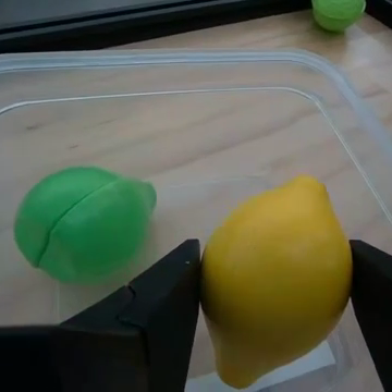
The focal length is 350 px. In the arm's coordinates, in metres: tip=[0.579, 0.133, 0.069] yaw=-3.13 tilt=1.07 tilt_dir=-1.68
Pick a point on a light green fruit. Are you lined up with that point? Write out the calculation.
Light green fruit: pixel (82, 222)
Spot straight below the gripper: (274, 261)
Gap right in the picture ≈ -0.065 m
Gap up in the picture ≈ 0.018 m
Picture right, in the arm's axes = (cos(yaw), sin(yaw)) = (cos(-3.13), sin(-3.13)) = (-1.000, -0.012)
Picture up, in the arm's axes = (-sin(yaw), cos(yaw)) = (0.012, -1.000)
Move = gap right · picture right + gap up · picture up = -0.065 · (-1.000, -0.012) + 0.018 · (0.012, -1.000) = (0.065, -0.017) m
New position = tip + move = (0.579, 0.133) + (0.065, -0.017) = (0.644, 0.116) m
Distance to move = √(0.065² + (-0.017)²) = 0.067 m
Lined up (within 0.02 m)? 0.067 ≥ 0.02, so no
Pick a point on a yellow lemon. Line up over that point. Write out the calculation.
Yellow lemon: pixel (275, 276)
Spot straight below the gripper: (274, 261)
Gap right in the picture ≈ -0.006 m
Gap up in the picture ≈ -0.017 m
Picture right, in the arm's axes = (cos(yaw), sin(yaw)) = (cos(-3.13), sin(-3.13)) = (-1.000, -0.012)
Picture up, in the arm's axes = (-sin(yaw), cos(yaw)) = (0.012, -1.000)
Move = gap right · picture right + gap up · picture up = -0.006 · (-1.000, -0.012) + (-0.017) · (0.012, -1.000) = (0.006, 0.017) m
New position = tip + move = (0.579, 0.133) + (0.006, 0.017) = (0.585, 0.150) m
Distance to move = √(0.006² + 0.017²) = 0.018 m
Lined up before moving (within 0.02 m)? 0.018 < 0.02, so yes
